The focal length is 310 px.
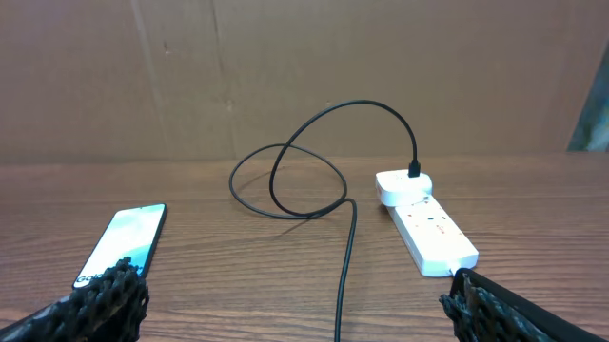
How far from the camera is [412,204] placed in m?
0.409

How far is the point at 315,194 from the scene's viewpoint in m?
0.500

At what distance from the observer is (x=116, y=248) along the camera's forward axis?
387mm

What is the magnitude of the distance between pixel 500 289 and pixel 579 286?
1.115 ft

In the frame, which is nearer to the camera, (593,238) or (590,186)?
(593,238)

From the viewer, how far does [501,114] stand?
22.72 inches

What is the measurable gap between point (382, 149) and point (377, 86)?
126 millimetres

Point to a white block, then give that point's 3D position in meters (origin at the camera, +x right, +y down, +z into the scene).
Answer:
[402, 186], at (0.132, 0.022, 0.404)

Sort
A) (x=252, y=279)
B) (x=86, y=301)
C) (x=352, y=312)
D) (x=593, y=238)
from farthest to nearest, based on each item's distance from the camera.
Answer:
(x=593, y=238) → (x=252, y=279) → (x=352, y=312) → (x=86, y=301)

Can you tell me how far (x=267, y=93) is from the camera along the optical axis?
23.18 inches

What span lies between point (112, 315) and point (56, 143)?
2.534 feet

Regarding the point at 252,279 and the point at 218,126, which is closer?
the point at 252,279

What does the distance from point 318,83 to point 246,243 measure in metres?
0.327

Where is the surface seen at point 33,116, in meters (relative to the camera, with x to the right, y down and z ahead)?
(-0.565, -0.112, 0.645)

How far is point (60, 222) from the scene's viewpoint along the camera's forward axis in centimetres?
46.3

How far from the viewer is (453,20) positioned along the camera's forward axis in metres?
0.512

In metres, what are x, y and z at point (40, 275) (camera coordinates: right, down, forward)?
(-0.309, 0.126, 0.362)

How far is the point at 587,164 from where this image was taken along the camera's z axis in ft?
1.787
